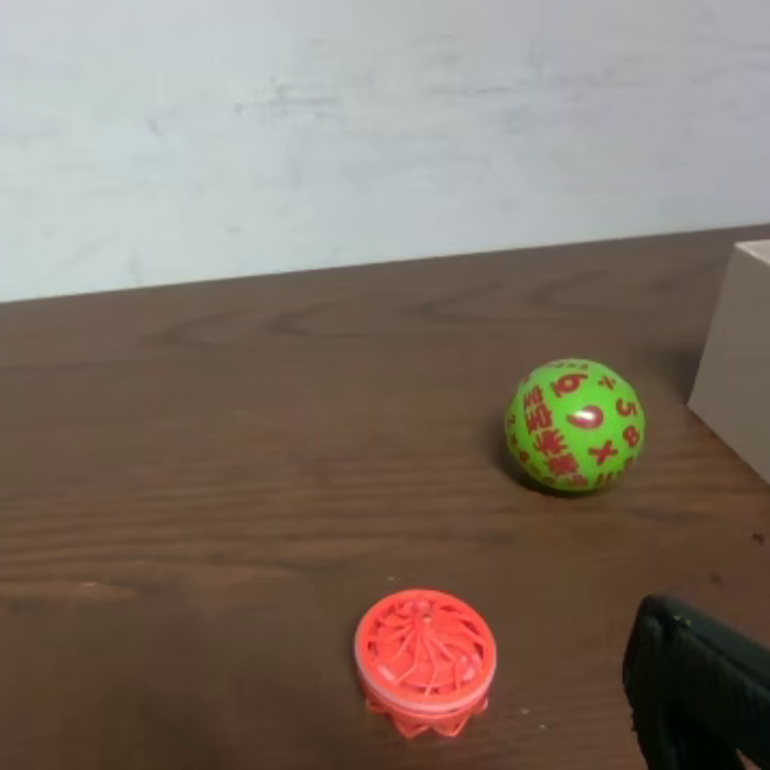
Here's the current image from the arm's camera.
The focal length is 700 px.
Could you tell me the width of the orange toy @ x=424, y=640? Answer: 5.0 cm.
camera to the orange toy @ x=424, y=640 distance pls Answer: 26.0 cm.
